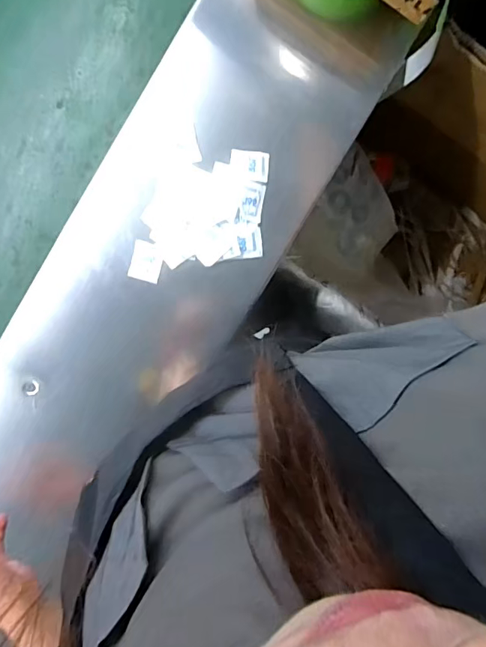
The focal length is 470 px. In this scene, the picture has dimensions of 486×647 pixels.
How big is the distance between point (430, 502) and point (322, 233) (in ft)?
2.576

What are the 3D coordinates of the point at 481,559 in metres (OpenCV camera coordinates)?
(0.082, 0.082, 0.162)

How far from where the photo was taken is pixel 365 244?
38.02 inches

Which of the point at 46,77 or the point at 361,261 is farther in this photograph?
the point at 361,261

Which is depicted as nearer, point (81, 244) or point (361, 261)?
point (81, 244)

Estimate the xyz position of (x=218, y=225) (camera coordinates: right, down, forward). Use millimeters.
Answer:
(-29, -116, 550)

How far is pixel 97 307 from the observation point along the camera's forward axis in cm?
56.5

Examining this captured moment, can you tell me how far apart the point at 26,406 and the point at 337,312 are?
45.5 centimetres

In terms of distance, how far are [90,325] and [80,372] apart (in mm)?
61

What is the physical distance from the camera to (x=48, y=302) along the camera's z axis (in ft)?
1.822

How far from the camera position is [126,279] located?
56.1 centimetres

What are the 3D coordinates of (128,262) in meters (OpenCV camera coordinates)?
(-0.136, -0.073, 0.558)

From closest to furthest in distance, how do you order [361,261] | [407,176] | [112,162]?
[112,162]
[361,261]
[407,176]

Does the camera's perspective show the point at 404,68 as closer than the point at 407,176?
Yes

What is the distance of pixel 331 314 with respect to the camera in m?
0.733

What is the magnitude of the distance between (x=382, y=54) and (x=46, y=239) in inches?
18.42

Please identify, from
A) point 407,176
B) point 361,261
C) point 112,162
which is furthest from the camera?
point 407,176

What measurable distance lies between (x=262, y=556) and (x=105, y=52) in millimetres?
575

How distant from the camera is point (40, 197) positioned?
22.20 inches

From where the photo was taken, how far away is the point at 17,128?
1.790 ft

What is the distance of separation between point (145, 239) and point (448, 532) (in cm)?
46.1

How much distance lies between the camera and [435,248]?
4.343 feet

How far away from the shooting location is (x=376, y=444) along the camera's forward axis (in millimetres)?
214
